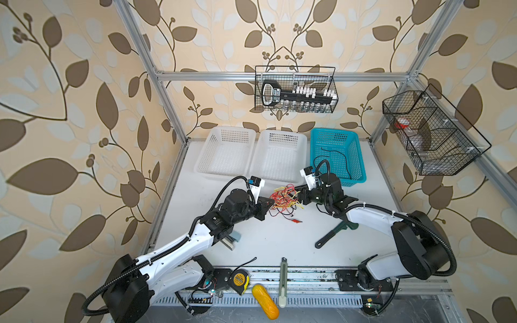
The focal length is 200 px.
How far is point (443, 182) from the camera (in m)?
0.779
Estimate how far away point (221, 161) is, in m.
1.123
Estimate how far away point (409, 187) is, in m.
0.956
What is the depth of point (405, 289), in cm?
73.4
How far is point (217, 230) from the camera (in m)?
0.561
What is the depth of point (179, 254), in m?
0.477
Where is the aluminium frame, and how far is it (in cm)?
(240, 285), 71.1 cm
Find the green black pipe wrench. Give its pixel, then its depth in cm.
(318, 243), 83.2 cm
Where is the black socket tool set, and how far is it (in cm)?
(272, 94), 85.5 cm
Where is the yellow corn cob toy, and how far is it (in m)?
(264, 299), 0.681 m
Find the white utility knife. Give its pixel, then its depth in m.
(283, 265), 0.779 m
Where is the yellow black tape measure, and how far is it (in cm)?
(239, 279), 72.4 cm
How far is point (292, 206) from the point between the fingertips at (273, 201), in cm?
7.6
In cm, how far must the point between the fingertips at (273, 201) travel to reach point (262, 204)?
11.2
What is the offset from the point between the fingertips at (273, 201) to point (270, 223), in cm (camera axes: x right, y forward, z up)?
-0.9, 13.5, -12.8
